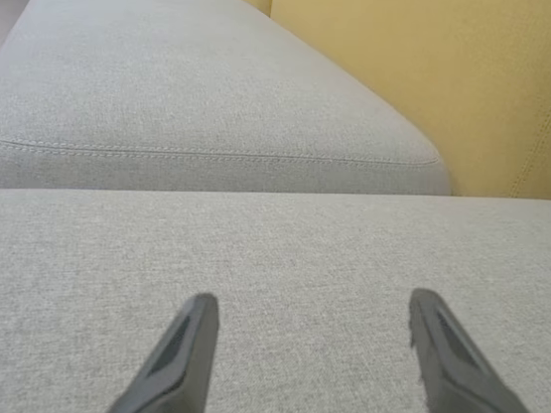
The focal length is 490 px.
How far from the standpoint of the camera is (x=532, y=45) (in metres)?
0.561

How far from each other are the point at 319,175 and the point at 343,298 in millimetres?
315

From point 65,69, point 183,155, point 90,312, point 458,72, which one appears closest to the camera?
point 90,312

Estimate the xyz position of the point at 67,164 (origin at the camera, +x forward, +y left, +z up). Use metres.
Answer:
(0.460, 0.189, 0.037)

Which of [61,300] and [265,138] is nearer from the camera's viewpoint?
[61,300]

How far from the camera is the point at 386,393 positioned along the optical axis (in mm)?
182

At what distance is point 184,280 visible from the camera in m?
0.233

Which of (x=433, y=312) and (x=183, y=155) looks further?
(x=183, y=155)

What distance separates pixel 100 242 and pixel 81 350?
8.2 centimetres

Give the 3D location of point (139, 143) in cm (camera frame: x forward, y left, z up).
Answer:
(48.7, 13.0, 5.9)

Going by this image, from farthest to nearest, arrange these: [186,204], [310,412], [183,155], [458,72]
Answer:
[458,72]
[183,155]
[186,204]
[310,412]

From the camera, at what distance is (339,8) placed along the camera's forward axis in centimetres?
104.5

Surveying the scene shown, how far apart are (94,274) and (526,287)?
0.235 metres

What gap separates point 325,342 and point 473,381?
0.442ft

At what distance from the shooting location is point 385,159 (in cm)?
57.5

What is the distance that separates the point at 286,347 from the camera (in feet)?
0.650

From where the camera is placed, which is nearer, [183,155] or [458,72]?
[183,155]

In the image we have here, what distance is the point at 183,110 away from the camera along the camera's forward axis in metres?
0.532

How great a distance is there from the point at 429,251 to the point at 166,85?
383 millimetres

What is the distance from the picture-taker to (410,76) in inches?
30.60

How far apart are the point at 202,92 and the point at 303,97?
0.128m

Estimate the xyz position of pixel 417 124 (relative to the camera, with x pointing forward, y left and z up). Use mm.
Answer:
(750, -219, 125)

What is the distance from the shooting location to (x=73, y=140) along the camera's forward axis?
469 mm
